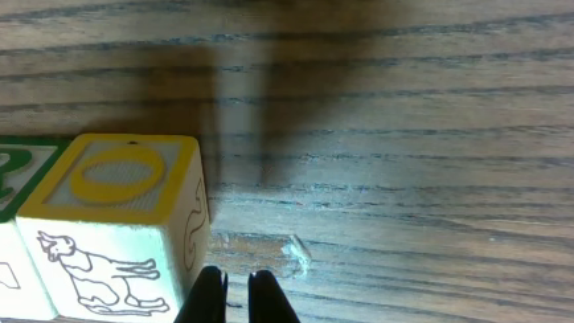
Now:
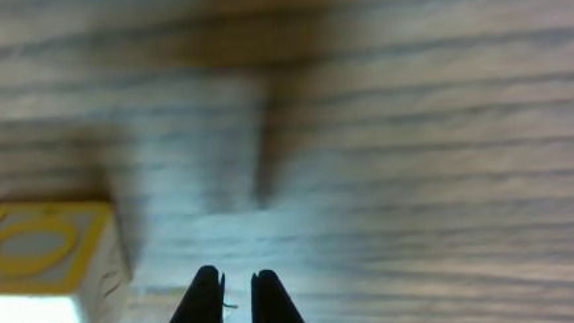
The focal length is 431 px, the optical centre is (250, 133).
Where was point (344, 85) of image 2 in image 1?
[476, 7]
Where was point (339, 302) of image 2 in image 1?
[433, 262]
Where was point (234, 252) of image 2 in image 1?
[326, 199]
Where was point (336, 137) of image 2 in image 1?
[458, 70]
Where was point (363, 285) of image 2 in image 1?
[463, 244]
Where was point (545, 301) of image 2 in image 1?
out of view
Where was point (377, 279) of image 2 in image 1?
[480, 239]
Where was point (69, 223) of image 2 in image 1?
[159, 154]
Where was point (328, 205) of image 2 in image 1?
[437, 151]
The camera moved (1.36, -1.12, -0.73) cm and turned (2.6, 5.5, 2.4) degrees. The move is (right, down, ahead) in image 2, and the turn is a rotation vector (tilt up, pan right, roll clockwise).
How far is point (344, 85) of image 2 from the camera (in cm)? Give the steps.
Same point in image 1: (476, 7)
Lens distortion: small
Corrected for the turn = (476, 7) rotated by (-2.6, -5.5, -2.4) degrees = (419, 25)
Shift in x = 419 - 344 = 75 px
Pixels from centre = 419 - 250 = 169 px
Depth = (focal length * move right - pixels from centre * move ahead) / shift = (431 * 1.36 - 169 * (-0.73)) / 75 = (586.16 - (-123.37)) / 75 = 709.53 / 75 = 9.5 cm
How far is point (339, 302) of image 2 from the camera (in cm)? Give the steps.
Same point in image 1: (433, 262)
Lens distortion: small
Corrected for the turn = (433, 262) rotated by (-2.6, -5.5, -2.4) degrees = (394, 272)
Shift in x = 394 - 339 = 55 px
Pixels from centre = 394 - 250 = 144 px
Depth = (focal length * move right - pixels from centre * move ahead) / shift = (431 * 1.36 - 144 * (-0.73)) / 55 = (586.16 - (-105.12)) / 55 = 691.28 / 55 = 12.6 cm
